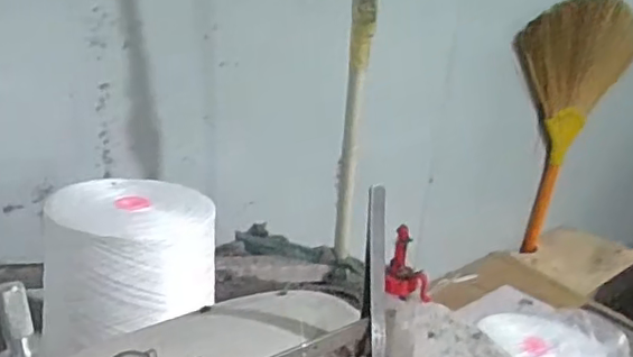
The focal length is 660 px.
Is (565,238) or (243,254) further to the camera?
(565,238)

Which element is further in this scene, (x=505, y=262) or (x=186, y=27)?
(x=505, y=262)

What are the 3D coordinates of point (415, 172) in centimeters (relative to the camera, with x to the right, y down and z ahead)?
(17.0, -1.0, 114.5)

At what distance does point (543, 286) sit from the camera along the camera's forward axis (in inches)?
51.20

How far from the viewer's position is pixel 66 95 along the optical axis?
2.236 ft

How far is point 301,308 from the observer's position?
1.179 ft

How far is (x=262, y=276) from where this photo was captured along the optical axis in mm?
688

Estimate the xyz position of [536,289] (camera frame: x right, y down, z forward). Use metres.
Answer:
(0.433, 0.219, 1.307)

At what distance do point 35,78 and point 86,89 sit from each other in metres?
0.053

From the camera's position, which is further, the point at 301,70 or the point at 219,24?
the point at 301,70

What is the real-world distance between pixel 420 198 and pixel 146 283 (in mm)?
746

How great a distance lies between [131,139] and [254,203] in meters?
0.219

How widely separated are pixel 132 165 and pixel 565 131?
0.891m

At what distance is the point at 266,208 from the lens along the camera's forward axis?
901 mm

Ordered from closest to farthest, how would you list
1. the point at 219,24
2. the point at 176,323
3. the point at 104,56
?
1. the point at 176,323
2. the point at 104,56
3. the point at 219,24

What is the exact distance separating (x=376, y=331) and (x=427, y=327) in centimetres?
36.2

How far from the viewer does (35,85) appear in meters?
0.660

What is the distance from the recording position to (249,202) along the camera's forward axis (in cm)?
90.5

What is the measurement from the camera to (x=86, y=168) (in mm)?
717

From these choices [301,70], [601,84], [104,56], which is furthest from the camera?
[601,84]

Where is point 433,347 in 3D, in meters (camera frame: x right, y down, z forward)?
(0.114, 0.166, 0.644)

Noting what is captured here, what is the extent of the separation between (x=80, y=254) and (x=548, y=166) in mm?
1078

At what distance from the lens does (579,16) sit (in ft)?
3.829
